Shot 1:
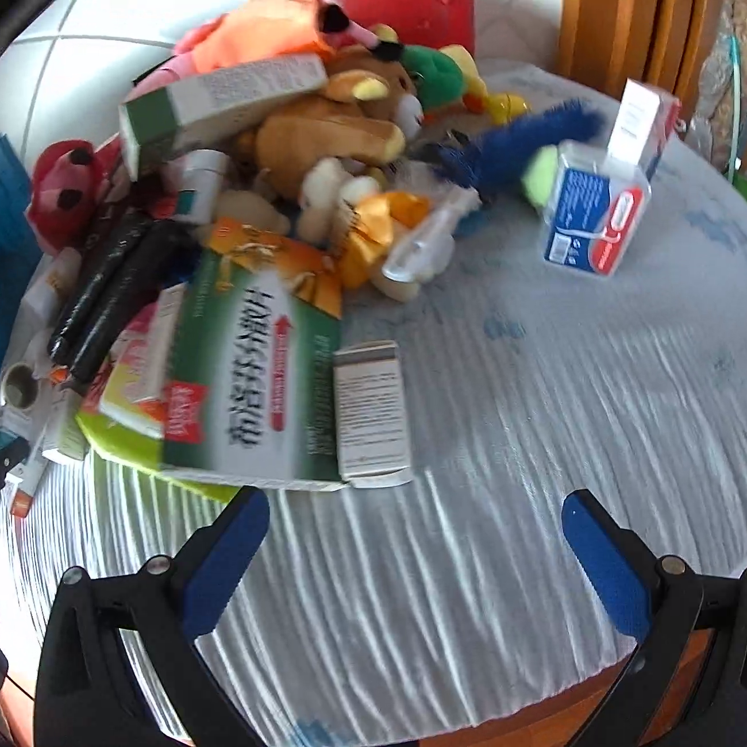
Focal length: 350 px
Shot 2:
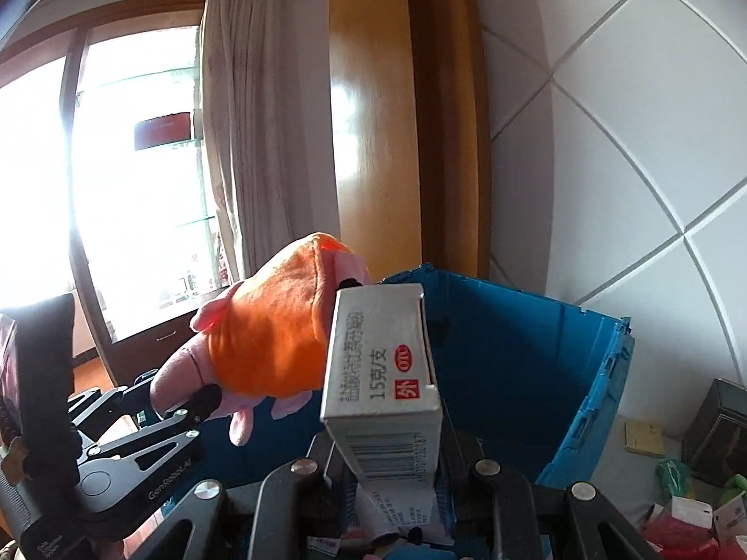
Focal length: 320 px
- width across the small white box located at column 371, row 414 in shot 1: 3.2cm.
